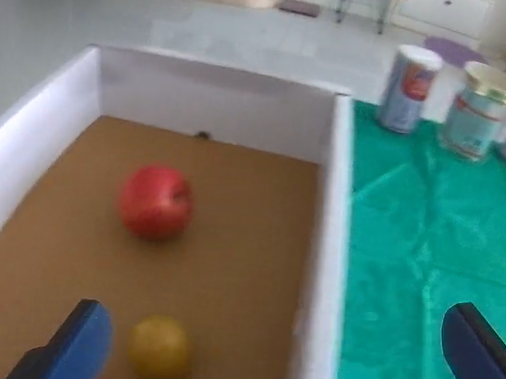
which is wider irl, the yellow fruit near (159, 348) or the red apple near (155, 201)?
The red apple.
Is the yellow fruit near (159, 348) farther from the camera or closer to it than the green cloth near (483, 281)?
Closer.
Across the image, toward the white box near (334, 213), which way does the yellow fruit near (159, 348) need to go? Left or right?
Right.
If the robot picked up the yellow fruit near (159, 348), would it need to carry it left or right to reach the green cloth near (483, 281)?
Right.
